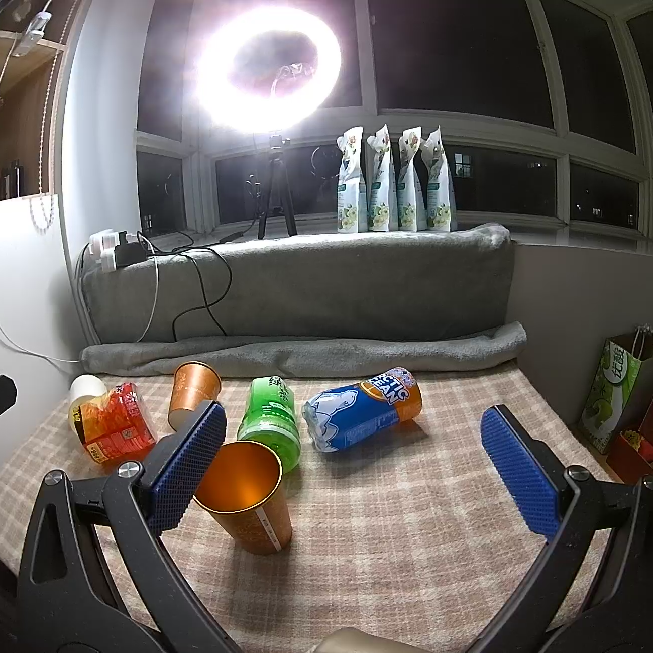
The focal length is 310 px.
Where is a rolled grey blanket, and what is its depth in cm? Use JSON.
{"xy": [299, 354], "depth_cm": 46.6}
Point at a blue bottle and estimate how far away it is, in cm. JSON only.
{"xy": [362, 410], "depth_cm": 31.1}
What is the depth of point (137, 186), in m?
0.694
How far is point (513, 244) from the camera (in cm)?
44.8
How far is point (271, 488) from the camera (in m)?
0.227
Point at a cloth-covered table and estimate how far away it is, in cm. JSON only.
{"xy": [400, 528], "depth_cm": 22.1}
